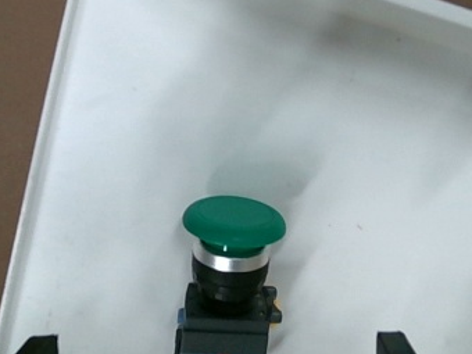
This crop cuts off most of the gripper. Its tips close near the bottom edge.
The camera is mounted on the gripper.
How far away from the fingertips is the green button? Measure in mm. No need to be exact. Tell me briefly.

43 mm.

